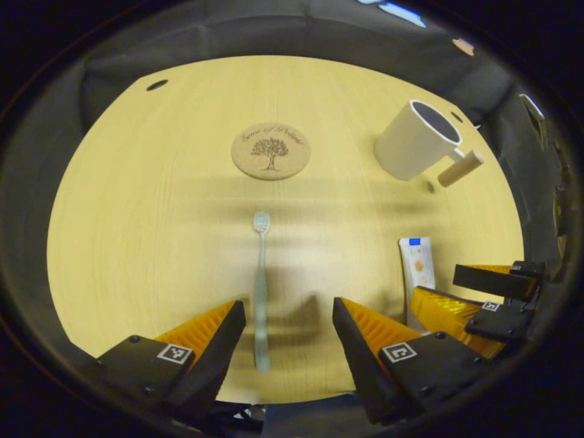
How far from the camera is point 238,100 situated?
0.247 metres

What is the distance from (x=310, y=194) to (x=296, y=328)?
0.504ft

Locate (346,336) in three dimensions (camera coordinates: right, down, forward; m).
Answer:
(0.036, 0.086, 0.100)

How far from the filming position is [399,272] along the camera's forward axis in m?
0.184

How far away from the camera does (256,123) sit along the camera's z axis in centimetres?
23.0

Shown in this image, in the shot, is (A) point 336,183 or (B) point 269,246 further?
(A) point 336,183

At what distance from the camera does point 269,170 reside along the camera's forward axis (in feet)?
0.669

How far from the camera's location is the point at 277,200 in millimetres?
195

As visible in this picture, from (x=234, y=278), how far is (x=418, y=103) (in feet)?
0.996

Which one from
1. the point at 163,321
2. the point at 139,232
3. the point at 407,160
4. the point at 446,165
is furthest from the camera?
the point at 446,165

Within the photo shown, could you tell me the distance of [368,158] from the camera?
231 millimetres

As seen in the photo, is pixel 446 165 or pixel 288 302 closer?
pixel 288 302

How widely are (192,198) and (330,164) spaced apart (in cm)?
16.2

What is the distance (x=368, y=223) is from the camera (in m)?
0.198

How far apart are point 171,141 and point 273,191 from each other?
0.171 m

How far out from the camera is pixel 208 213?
18.1 centimetres

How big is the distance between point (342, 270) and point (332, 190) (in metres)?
0.097

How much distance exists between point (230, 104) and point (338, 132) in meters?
0.173

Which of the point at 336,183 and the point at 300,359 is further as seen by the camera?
the point at 336,183

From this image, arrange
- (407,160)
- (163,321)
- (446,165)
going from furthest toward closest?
(446,165)
(407,160)
(163,321)

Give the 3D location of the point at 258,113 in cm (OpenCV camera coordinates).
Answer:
(-4.7, -17.3, 23.7)

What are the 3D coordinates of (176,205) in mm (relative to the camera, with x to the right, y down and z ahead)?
(-124, -17, 179)

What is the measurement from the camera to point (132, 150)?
0.198 metres
